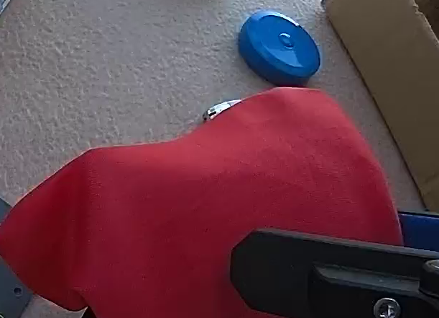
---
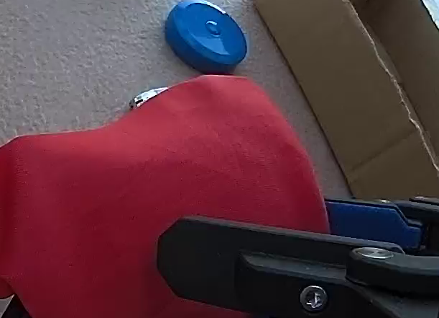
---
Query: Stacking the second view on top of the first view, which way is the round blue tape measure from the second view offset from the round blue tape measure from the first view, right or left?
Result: left
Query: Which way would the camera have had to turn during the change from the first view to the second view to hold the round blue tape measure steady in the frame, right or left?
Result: left
